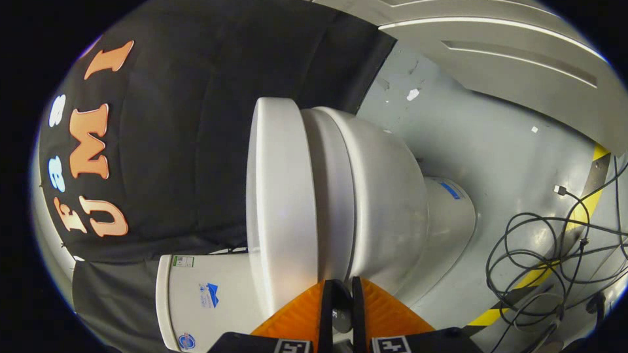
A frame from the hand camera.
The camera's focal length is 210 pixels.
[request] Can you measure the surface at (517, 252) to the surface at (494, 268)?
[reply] 4.5 cm or so.
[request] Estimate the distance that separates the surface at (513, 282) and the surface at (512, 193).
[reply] Roughly 14.3 cm.
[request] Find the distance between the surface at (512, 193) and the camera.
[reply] 19.0 cm from the camera.
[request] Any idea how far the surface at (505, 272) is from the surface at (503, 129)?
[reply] Roughly 23.1 cm.
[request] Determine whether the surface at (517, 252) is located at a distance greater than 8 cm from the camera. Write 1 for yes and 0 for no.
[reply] 1
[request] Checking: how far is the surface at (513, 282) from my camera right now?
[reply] It's 14.9 cm away.
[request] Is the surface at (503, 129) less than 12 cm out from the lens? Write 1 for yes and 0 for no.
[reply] 0
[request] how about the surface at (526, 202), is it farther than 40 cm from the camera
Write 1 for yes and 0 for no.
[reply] 0
